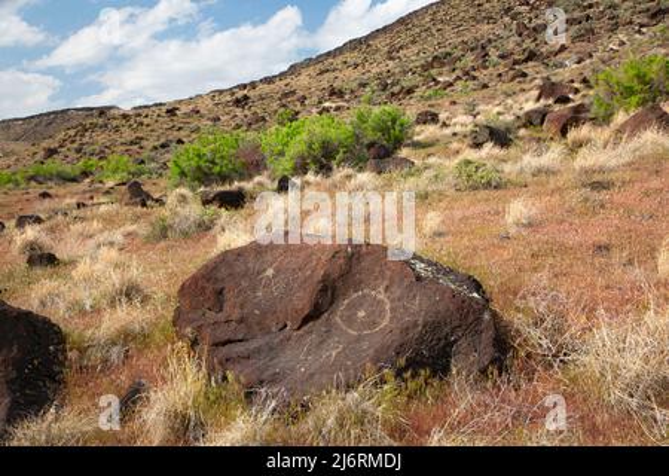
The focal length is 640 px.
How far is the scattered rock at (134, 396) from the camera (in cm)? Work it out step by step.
Edges: (147, 382), (119, 411)
Actual size ≈ 31.5 cm
Size in pixels = sqrt((147 - 119)^2 + (411 - 382)^2) = 40 px
Depth = focal length * actual size / size in pixels = 640 * 31.5 / 40 = 504.0 cm
